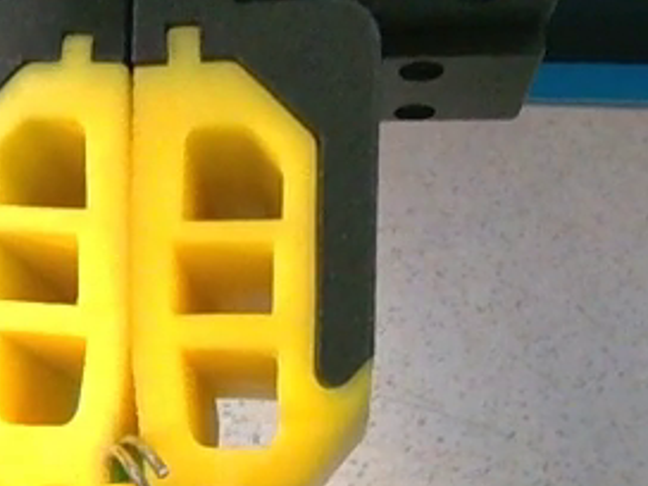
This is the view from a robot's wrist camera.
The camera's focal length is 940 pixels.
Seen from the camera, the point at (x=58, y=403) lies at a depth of 4.3 in.
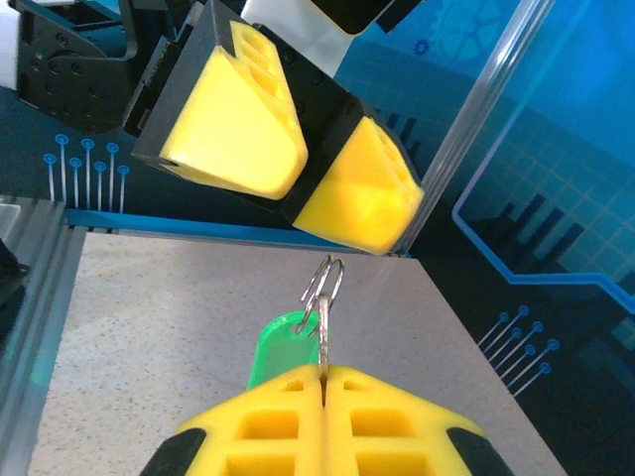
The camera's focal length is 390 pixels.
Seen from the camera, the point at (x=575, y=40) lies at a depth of 25.4 in.
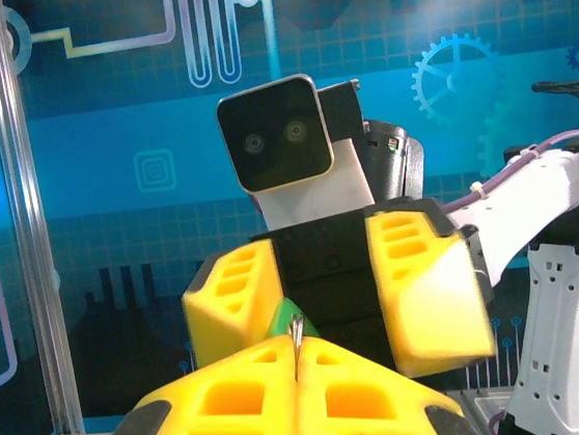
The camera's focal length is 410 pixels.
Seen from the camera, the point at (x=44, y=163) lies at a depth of 30.0 in.
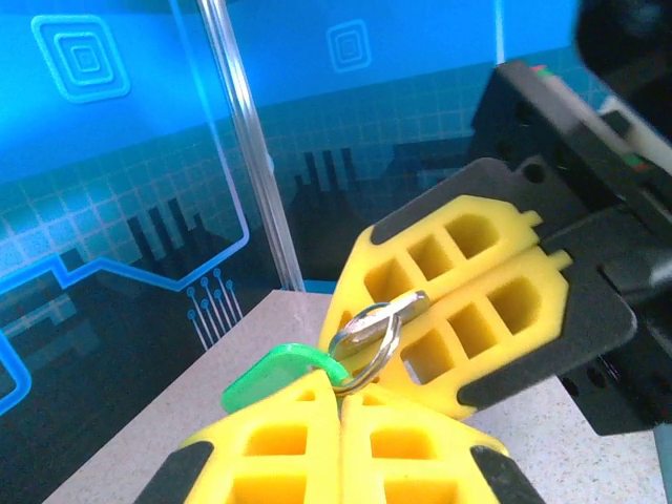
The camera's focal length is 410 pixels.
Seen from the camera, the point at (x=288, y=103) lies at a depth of 31.9 in.
